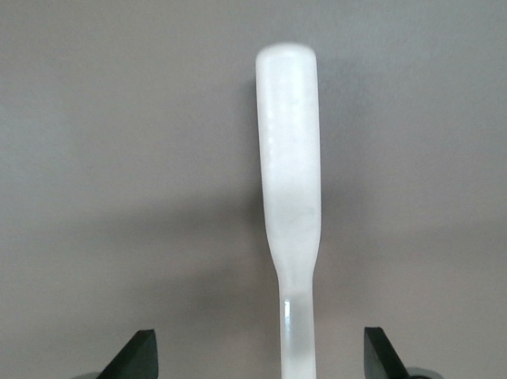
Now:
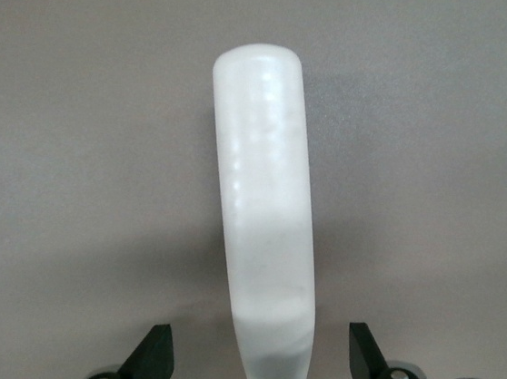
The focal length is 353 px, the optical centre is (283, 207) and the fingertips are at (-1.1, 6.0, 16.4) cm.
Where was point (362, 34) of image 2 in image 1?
[361, 26]
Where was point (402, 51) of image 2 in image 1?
[391, 39]
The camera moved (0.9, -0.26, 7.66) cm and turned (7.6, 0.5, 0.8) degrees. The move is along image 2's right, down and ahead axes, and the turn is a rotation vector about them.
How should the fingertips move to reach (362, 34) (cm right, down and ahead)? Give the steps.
Match in image 1: (361, 26)
Lens distortion: small
Corrected for the turn = (361, 26) rotated by (-7.6, -0.5, -0.8) degrees = (351, 81)
Shift in y = 81 − 34 = 47 px
Pixels from centre = 81 − 207 = -126 px
Depth = (focal length × move down − pixels from centre × move ahead) ÷ shift = (353 × (-0.26) − (-126) × 7.66) ÷ 47 = (-91.78 − (-965.16)) ÷ 47 = 873.38 ÷ 47 = 18.6 cm
Right of the camera = (x − centre x) × depth ÷ focal length = (362 − 283) × 18.6 ÷ 353 = 4.2 cm
Down from the camera = (y − centre y) × depth ÷ focal length = (34 − 207) × 18.6 ÷ 353 = -9.1 cm
Offset = (right, down, depth) − fingertips = (4.2, -9.1, 18.6) − (-1.1, 6.0, 16.4) = (5.3, -15.1, 2.2) cm
Between the fingers? no
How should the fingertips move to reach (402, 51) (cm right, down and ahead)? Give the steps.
Match in image 1: (391, 39)
Lens distortion: small
Corrected for the turn = (391, 39) rotated by (-7.6, -0.5, -0.8) degrees = (380, 92)
Shift in y = 92 − 51 = 41 px
Pixels from centre = 92 − 207 = -115 px
Depth = (focal length × move down − pixels from centre × move ahead) ÷ shift = (353 × (-0.26) − (-115) × 7.66) ÷ 41 = (-91.78 − (-880.9)) ÷ 41 = 789.12 ÷ 41 = 19.2 cm
Right of the camera = (x − centre x) × depth ÷ focal length = (402 − 283) × 19.2 ÷ 353 = 6.5 cm
Down from the camera = (y − centre y) × depth ÷ focal length = (51 − 207) × 19.2 ÷ 353 = -8.5 cm
Offset = (right, down, depth) − fingertips = (6.5, -8.5, 19.2) − (-1.1, 6.0, 16.4) = (7.6, -14.5, 2.8) cm
Between the fingers? no
